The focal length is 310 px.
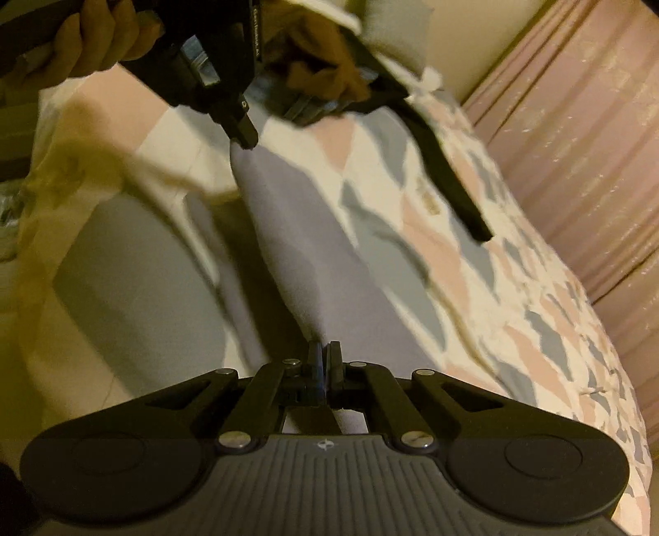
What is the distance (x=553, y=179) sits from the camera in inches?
54.19

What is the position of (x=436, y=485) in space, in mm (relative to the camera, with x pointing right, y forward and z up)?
(19, 43, -36)

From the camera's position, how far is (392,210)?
0.401 m

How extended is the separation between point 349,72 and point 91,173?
0.308 metres

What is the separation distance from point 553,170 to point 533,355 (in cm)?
154.9

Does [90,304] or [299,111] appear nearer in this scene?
[90,304]

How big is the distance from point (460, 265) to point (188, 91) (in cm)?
41.4

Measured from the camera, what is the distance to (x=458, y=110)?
1061 mm

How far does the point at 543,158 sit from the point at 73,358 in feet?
6.659

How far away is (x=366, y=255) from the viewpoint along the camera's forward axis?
295 mm

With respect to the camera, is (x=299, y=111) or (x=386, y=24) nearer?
(x=299, y=111)

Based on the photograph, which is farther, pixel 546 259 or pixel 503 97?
pixel 503 97

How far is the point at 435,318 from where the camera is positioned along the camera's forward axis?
0.310 m

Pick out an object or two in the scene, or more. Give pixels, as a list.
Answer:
- lavender garment [296,248]

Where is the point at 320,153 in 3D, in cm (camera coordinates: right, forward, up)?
(-1.1, 33.8, 14.8)

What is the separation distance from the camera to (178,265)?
18.4cm

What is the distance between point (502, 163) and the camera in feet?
5.203

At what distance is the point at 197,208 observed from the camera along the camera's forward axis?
0.718ft
